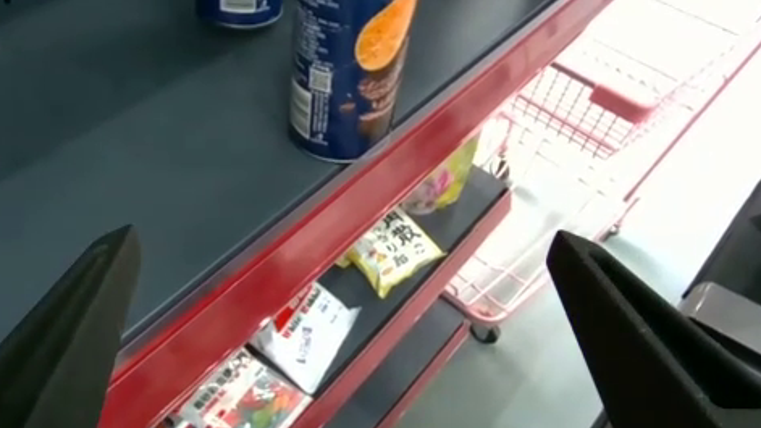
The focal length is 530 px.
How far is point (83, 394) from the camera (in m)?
0.09
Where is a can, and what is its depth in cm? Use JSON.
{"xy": [353, 4], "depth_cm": 25.1}
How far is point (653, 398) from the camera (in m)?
0.09
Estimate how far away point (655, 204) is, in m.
1.53
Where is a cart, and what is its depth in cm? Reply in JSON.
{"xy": [593, 121], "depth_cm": 78.5}
